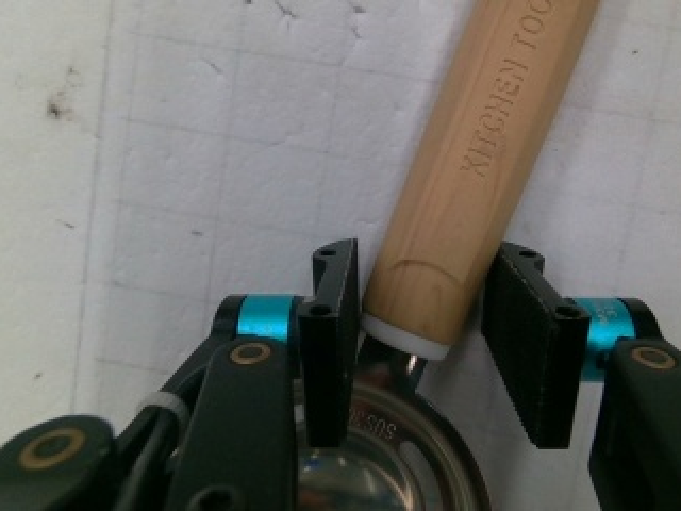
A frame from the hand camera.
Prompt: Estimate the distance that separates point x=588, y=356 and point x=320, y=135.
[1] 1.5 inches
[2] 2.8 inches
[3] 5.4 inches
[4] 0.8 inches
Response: 2

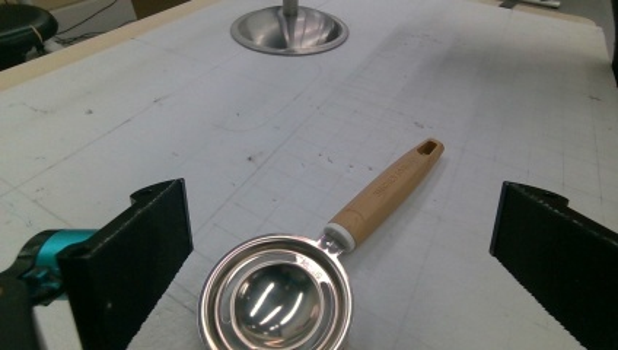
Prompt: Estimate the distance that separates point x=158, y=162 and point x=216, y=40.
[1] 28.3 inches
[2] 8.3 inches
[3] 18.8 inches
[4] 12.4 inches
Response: 2

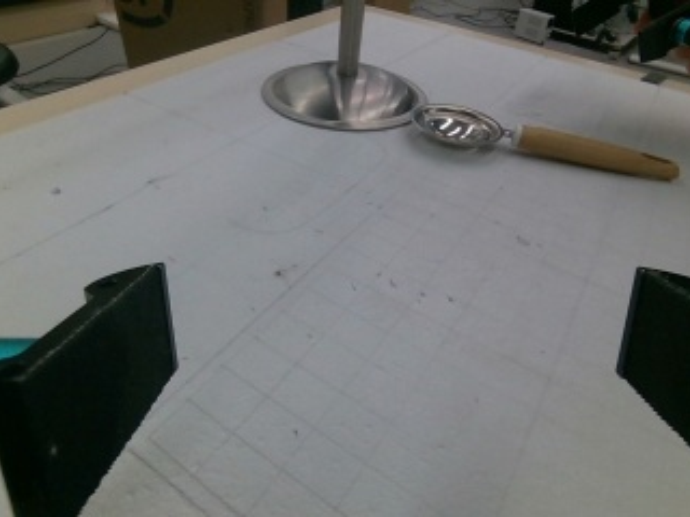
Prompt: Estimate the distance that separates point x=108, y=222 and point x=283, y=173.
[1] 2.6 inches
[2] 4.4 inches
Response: 2

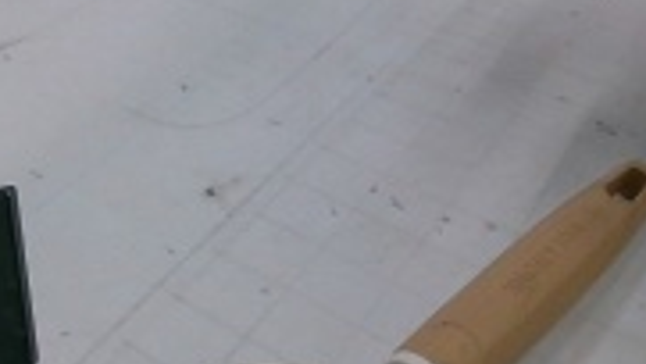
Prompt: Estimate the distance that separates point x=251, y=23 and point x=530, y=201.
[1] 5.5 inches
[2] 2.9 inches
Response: 1

